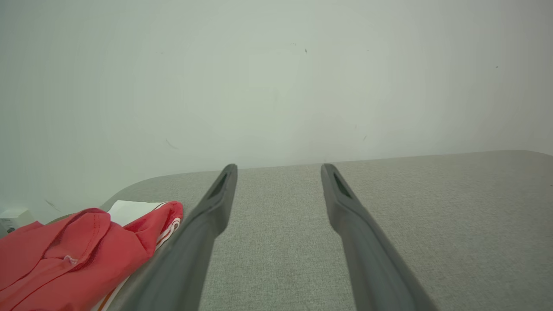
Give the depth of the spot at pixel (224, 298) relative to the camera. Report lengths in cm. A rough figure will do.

20 centimetres

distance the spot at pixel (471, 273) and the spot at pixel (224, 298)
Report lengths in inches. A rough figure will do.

10 inches

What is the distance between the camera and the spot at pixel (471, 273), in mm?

199 millimetres

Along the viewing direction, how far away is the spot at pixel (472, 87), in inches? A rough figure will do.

22 inches

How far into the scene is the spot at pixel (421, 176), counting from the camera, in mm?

374 millimetres

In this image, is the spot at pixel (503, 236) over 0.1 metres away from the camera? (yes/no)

yes

